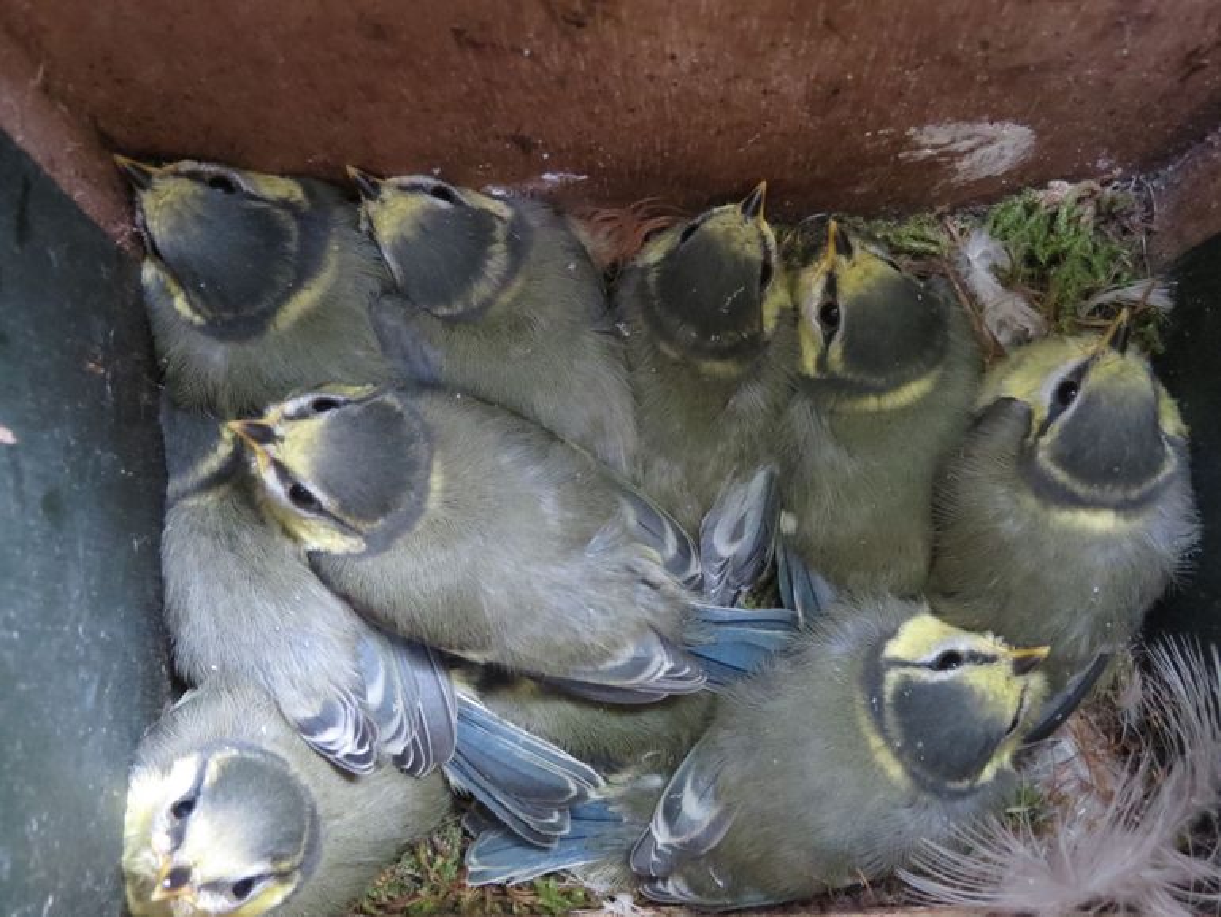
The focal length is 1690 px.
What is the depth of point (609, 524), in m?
0.253
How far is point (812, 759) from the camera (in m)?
0.250
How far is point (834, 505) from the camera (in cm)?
25.9
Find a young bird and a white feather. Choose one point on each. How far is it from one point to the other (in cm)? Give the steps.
Young bird: pixel (815, 768), depth ≈ 24.9 cm
White feather: pixel (995, 294), depth ≈ 27.7 cm
Gap in the image plane ≈ 8.0 cm
Depth gap = 27.7 − 24.9 = 2.8 cm
Distance = √(gap in the image plane² + depth gap²) = √(8.0² + 2.8²) = 8.5 cm
